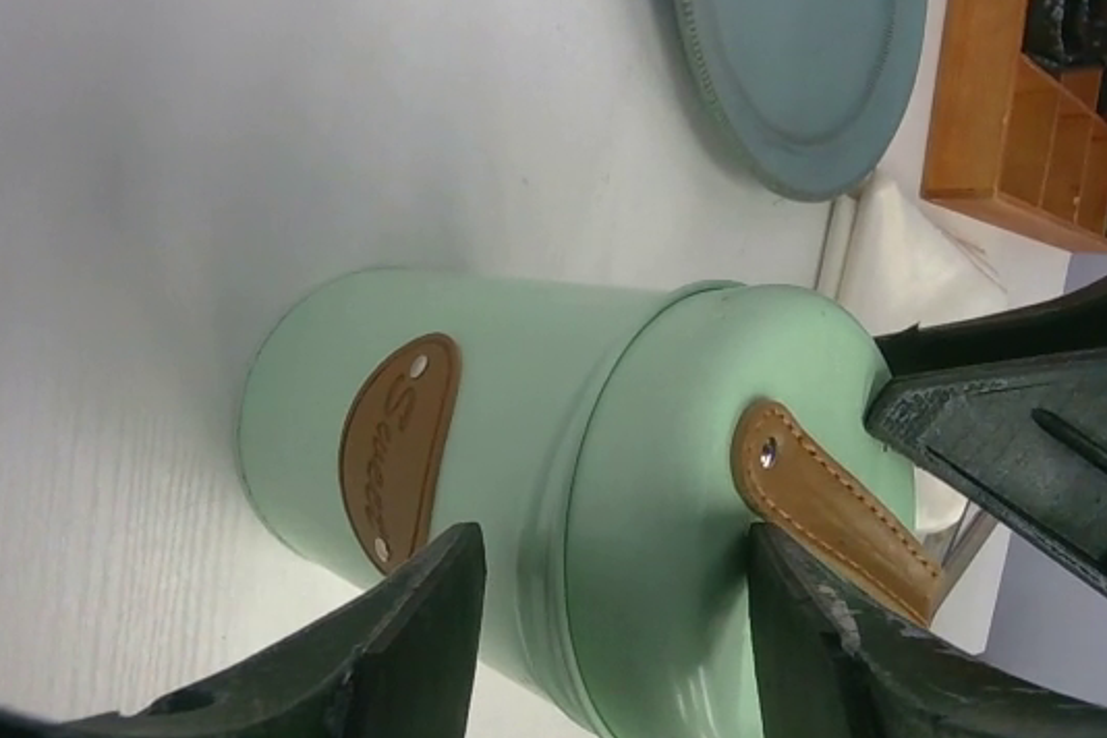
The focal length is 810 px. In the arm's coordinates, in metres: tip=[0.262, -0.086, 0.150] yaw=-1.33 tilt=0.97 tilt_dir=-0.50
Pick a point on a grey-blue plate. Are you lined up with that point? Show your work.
Grey-blue plate: pixel (801, 23)
Spot straight below the gripper: (609, 532)
Error right in the picture ≈ 0.266 m
Error up in the picture ≈ 0.156 m
Picture right, in the arm's axes = (cos(yaw), sin(yaw)) = (cos(-1.33), sin(-1.33)) = (0.238, -0.971)
Picture up, in the arm's axes = (-sin(yaw), cos(yaw)) = (0.971, 0.238)
Move = error right × picture right + error up × picture up = 0.266 × (0.238, -0.971) + 0.156 × (0.971, 0.238) = (0.215, -0.221) m
Goal = tip + move = (0.262, -0.086) + (0.215, -0.221) = (0.477, -0.307) m
Distance to move = √(0.215² + (-0.221)²) = 0.308 m
Lined up (within 0.02 m)? 0.308 ≥ 0.02, so no
